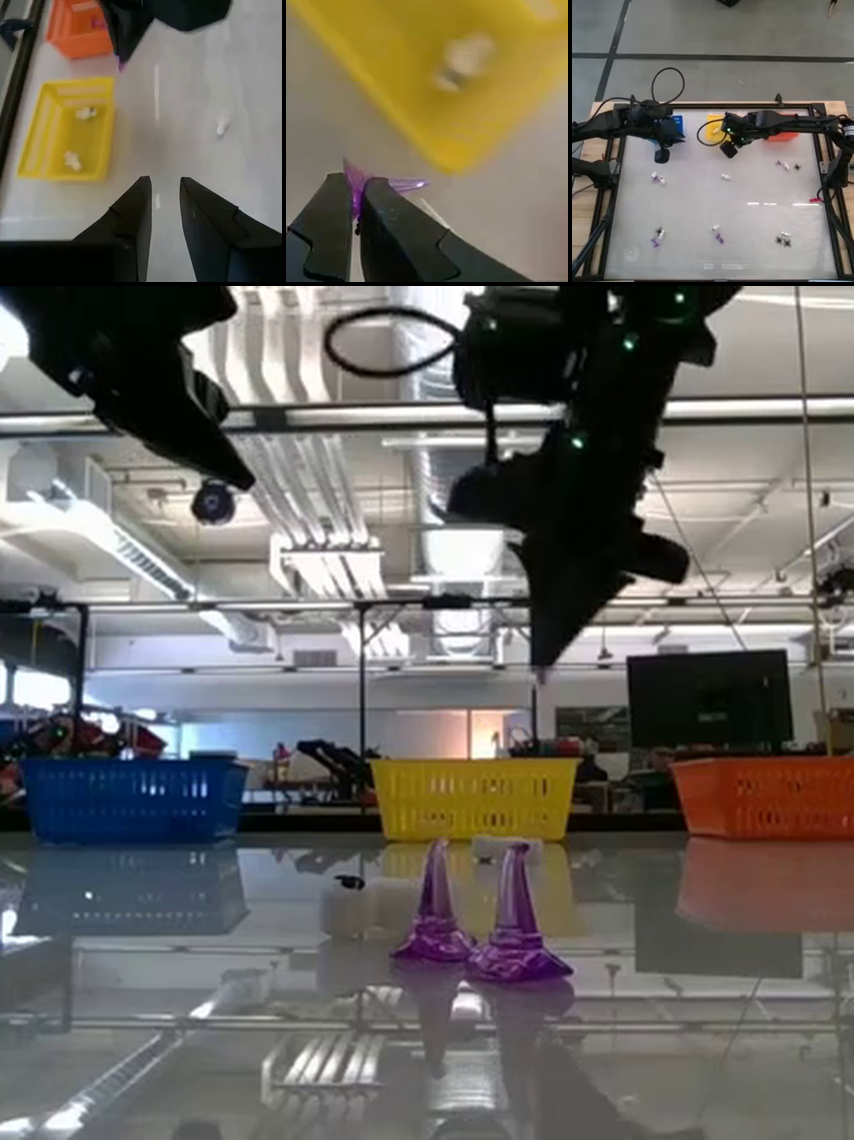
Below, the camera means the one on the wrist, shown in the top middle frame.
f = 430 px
From where the picture was taken, the point at (515,22) is about 24 cm away.
Going straight from the point at (487,168) to the point at (486,259) covers 18 cm.
From the point at (515,22) to the point at (407,52) it is 6 cm.
Looking through the camera, the point at (299,121) is about 22 cm away.
The point at (486,259) is at a depth of 7 cm.
The point at (407,52) lies at roughly 23 cm from the camera.
The camera is separated from the point at (516,217) by 25 cm.
